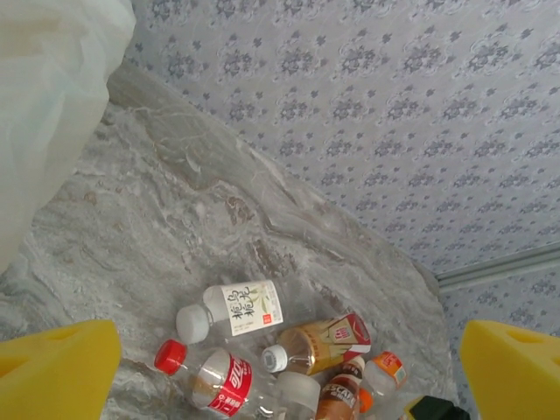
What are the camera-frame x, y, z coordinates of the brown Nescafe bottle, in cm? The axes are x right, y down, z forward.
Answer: (7.4, 24.8, 46.1)
